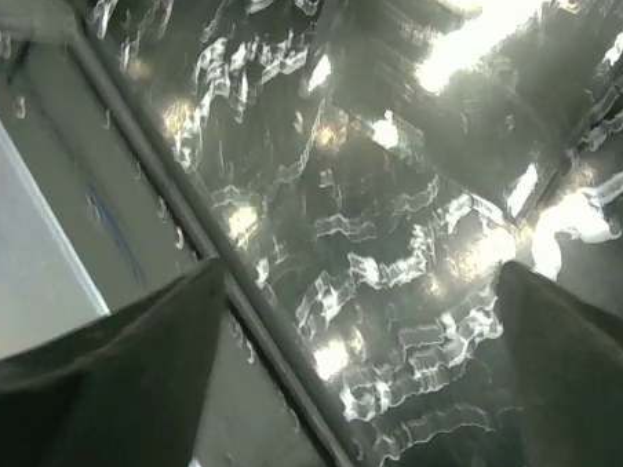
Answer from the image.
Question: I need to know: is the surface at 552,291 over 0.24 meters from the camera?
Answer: No.

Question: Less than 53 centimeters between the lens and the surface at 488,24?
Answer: Yes.

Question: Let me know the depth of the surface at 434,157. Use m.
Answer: 0.262 meters.

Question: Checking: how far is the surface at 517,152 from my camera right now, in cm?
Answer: 23.5 centimeters.

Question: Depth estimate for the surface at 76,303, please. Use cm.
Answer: 50.3 centimeters.

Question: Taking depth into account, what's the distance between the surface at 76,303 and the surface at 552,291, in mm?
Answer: 471 millimeters.

